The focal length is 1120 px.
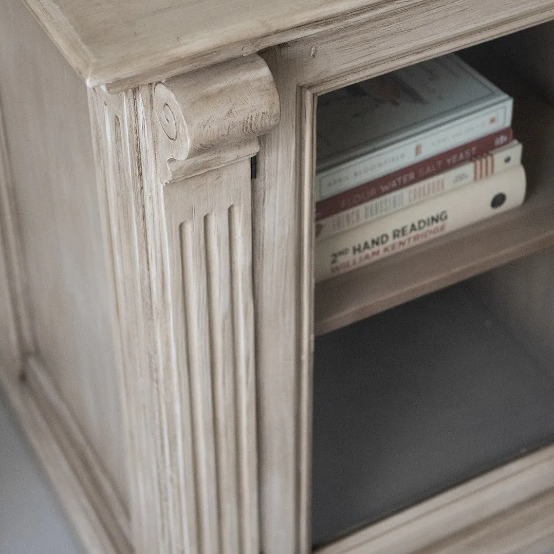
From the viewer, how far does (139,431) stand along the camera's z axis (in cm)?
77

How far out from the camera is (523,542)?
3.25ft

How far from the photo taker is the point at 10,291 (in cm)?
108

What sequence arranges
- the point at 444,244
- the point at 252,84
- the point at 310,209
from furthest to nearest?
the point at 444,244
the point at 310,209
the point at 252,84

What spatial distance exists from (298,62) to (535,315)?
38cm

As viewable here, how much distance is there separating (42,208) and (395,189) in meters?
0.30

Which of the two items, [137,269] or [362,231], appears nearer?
[137,269]

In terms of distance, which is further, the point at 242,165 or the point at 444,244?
the point at 444,244

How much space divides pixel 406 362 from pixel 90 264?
26 cm

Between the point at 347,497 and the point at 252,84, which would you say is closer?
the point at 252,84

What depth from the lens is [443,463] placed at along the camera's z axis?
934 mm

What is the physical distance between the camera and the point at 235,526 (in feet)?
2.67

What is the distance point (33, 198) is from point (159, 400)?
28cm

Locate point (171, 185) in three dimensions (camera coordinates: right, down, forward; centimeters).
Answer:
(-6, -5, 61)

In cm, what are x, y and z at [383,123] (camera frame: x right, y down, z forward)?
(7, -10, 74)

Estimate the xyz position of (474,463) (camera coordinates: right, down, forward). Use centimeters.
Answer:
(17, 16, 95)

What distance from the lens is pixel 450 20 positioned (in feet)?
2.14

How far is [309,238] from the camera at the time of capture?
0.71m

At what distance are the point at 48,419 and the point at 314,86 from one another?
0.58 m

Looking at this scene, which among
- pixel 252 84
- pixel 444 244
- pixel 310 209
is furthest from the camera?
pixel 444 244

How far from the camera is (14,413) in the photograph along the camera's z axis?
1166mm

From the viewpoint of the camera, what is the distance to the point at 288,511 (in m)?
0.84

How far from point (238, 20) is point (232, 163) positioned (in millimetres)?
91
